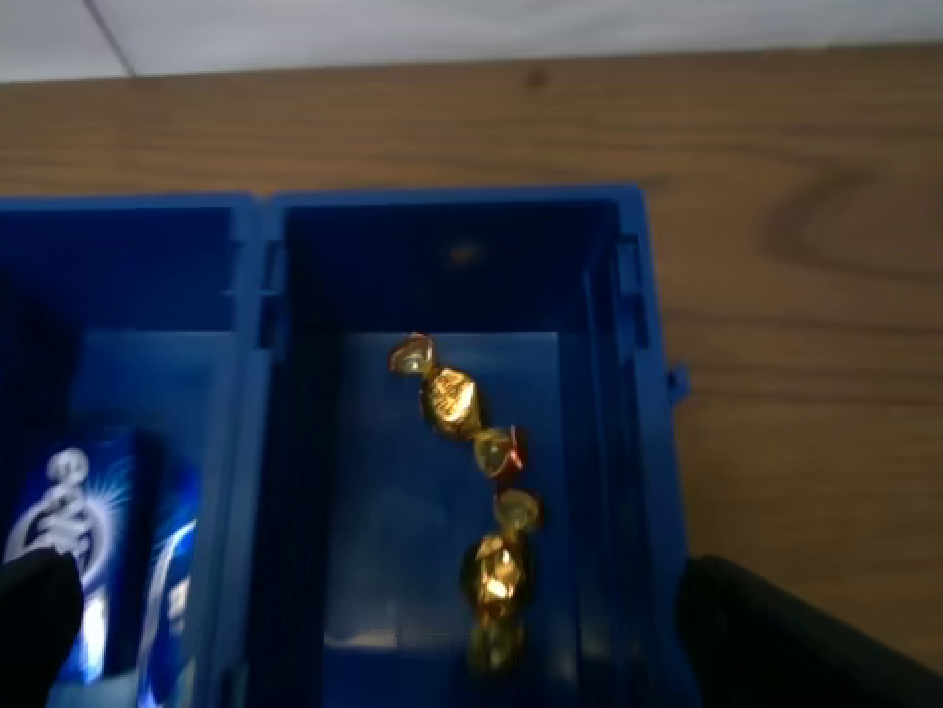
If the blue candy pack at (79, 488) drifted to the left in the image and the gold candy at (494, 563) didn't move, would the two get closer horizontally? no
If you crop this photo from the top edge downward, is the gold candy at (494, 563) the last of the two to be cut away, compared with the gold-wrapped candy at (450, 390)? yes
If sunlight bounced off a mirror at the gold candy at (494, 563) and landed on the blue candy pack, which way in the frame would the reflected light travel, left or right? left
